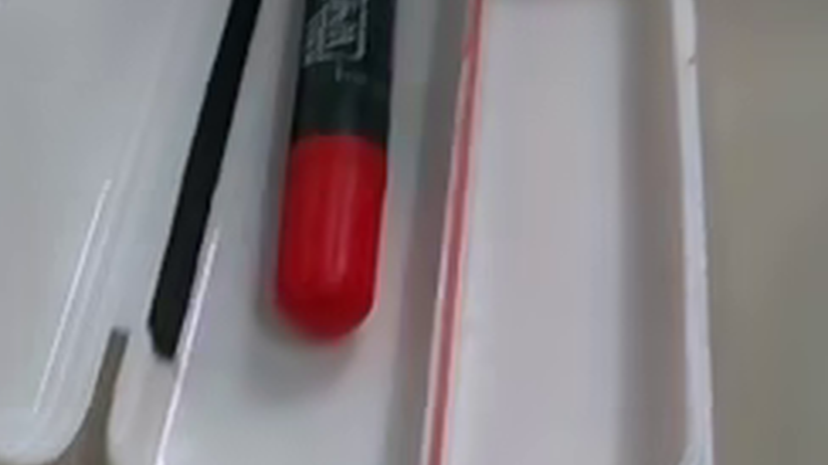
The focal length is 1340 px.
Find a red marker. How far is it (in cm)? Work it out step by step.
Pixel: (344, 69)
Edge pixels: (301, 77), (389, 86)
Span in pixels = sqrt((389 - 301)**2 + (86 - 77)**2) = 88 px
Physical span ~ 1.6 cm
Distance from the camera = focal length * physical span / span in pixels = 1340 * 1.6 / 88 = 24.4 cm
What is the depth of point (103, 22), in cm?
21.9
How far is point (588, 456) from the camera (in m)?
0.190
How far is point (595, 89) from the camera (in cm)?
23.9
